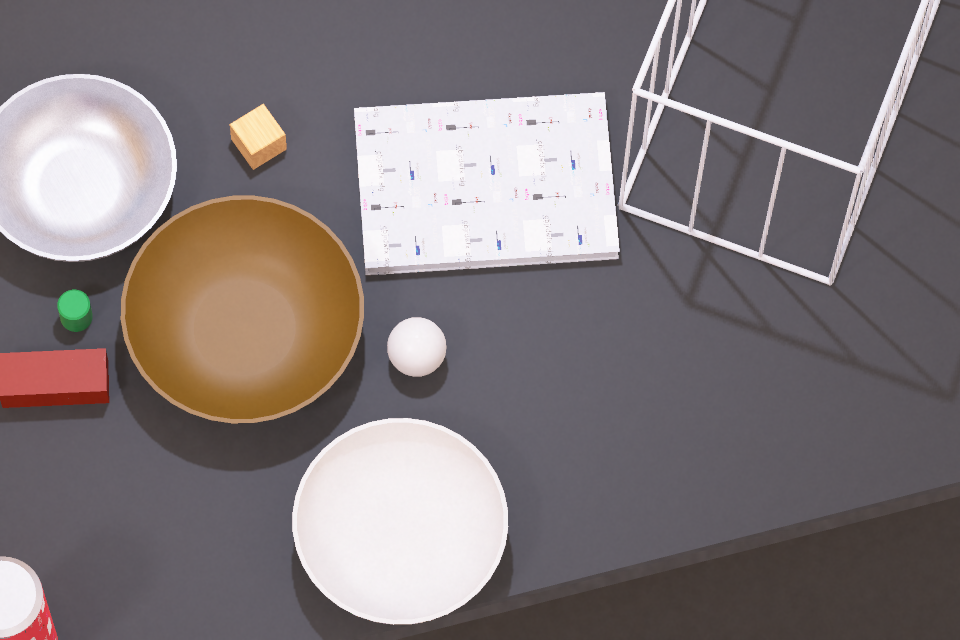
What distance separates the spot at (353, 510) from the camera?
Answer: The spot at (353, 510) sits about 2.68 m away.
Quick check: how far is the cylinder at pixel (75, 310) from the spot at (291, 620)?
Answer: Looks like 0.26 m.
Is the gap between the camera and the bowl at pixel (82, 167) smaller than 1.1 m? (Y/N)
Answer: N
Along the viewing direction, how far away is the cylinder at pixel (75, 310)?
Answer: 2.70 m from the camera.
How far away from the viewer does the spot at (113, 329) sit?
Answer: Estimated at 2.72 m.
